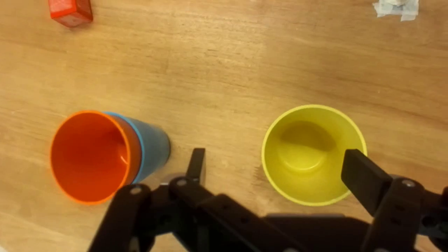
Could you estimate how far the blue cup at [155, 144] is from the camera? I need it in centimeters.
The camera's distance to the blue cup at [155, 144] comes out to 25.7 cm.
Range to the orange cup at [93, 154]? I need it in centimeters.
The orange cup at [93, 154] appears at a camera distance of 26.1 cm.
